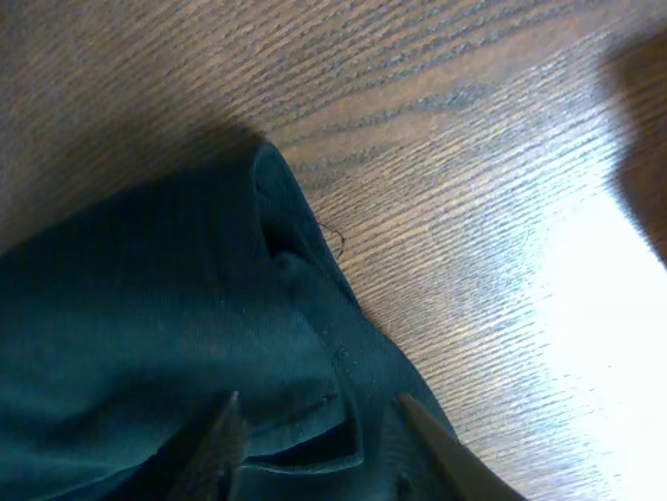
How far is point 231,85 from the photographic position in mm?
143

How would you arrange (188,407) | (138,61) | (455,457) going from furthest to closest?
1. (188,407)
2. (138,61)
3. (455,457)

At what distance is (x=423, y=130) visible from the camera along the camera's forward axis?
0.144 m

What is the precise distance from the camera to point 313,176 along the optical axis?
151 millimetres

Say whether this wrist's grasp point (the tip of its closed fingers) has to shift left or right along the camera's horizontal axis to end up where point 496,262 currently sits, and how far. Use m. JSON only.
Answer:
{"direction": "right", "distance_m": 0.060}

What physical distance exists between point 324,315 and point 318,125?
62 millimetres

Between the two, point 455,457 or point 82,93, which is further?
point 82,93

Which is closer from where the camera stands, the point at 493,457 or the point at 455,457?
the point at 455,457

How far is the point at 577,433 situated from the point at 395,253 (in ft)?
0.330

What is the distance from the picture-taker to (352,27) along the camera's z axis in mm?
136

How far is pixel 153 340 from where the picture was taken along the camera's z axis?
15.3 cm

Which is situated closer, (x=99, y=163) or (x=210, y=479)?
(x=210, y=479)

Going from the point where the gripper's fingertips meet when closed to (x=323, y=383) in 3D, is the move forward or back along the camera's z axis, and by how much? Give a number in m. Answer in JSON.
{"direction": "forward", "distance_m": 0.067}

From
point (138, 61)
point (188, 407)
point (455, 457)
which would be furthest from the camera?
point (188, 407)

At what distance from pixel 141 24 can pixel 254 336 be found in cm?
10.7

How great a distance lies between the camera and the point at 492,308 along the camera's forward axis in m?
0.162

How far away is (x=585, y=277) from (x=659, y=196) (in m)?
0.033

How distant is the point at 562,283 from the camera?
0.157m

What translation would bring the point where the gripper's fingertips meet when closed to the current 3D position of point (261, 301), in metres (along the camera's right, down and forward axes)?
(-0.018, -0.018, 0.051)

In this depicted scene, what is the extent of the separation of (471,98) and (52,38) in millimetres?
137

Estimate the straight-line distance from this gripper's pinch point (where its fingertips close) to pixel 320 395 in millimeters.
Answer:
72

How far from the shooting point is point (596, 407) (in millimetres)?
171

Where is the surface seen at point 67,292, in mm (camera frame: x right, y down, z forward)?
(-93, 15, 153)

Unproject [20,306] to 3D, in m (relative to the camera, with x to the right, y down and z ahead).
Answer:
(-0.113, 0.020, 0.156)

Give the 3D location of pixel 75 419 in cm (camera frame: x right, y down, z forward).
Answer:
(-10.1, 6.6, 17.1)

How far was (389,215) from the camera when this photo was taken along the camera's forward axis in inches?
6.05

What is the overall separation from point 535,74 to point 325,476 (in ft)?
0.520
